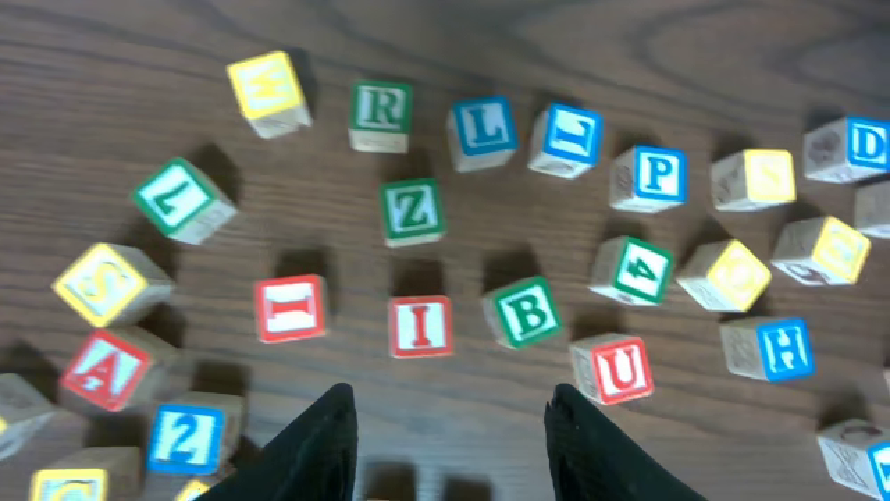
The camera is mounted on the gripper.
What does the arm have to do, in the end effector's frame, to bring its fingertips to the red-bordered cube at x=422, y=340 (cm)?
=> The gripper should go 1.2 centimetres left, 6.7 centimetres down and 11.3 centimetres forward.
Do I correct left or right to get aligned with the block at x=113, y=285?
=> The answer is left.
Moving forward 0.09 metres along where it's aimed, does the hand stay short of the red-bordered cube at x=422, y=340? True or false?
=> True
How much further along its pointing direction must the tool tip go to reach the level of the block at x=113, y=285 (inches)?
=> 4.4 inches forward.
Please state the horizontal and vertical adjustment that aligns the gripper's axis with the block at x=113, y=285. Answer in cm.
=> The in-plane displacement from the gripper axis to the block at x=113, y=285 amounts to 15.8 centimetres left and 3.6 centimetres down.
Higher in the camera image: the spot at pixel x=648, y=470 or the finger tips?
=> In the camera image, the finger tips appear higher than the spot at pixel x=648, y=470.
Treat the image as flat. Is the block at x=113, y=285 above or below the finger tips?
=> The block at x=113, y=285 appears above the finger tips in the image.
